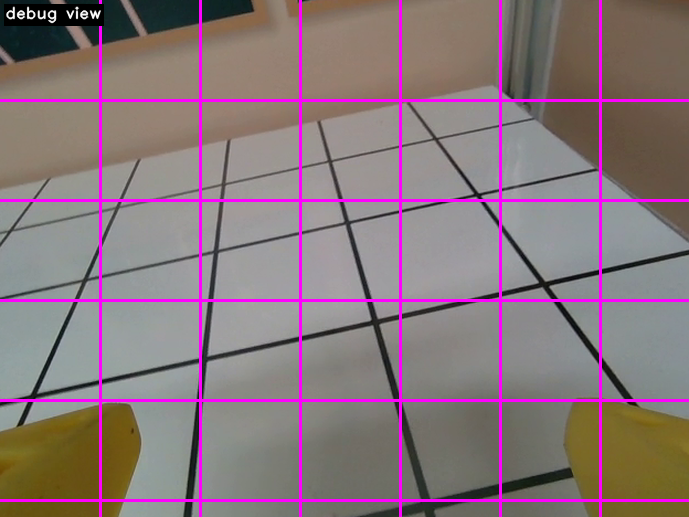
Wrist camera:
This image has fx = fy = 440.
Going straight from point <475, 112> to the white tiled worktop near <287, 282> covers 27.6 cm.
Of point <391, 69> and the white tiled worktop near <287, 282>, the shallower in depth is the white tiled worktop near <287, 282>.
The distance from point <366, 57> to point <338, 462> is 40.7 cm.
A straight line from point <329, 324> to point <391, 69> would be 33.4 cm long.
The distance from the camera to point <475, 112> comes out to 43.5 cm.
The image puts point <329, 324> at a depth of 25.3 cm.
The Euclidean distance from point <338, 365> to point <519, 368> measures 9.1 cm.
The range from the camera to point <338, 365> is 23.0 cm.
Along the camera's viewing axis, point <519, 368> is 21.2 cm out.
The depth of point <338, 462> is 19.1 cm.
